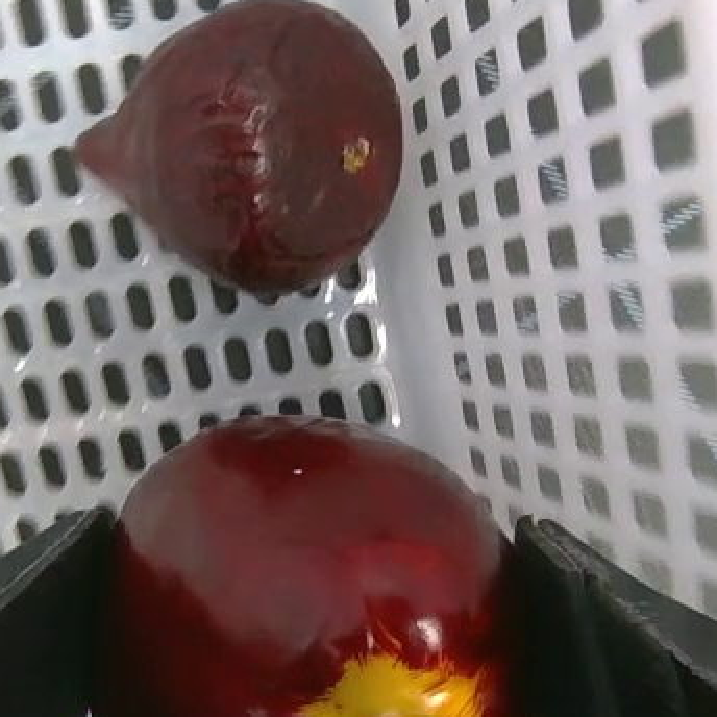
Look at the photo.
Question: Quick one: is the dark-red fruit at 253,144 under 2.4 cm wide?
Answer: Nope

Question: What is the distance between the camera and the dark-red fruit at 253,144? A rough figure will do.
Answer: 14 cm

